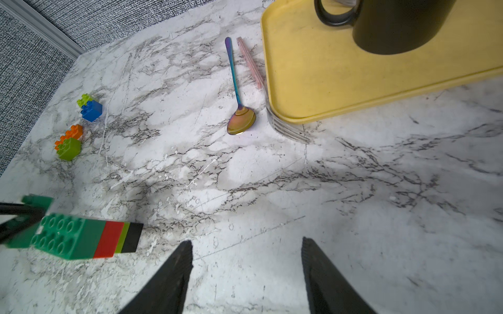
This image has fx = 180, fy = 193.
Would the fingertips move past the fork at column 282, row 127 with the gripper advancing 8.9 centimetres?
No.
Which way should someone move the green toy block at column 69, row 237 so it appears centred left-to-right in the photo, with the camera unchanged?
Right.
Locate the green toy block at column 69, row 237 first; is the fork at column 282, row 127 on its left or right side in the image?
Right.
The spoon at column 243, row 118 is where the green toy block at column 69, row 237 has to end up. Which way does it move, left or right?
Right.
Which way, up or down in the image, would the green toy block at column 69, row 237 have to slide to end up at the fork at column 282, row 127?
Up.
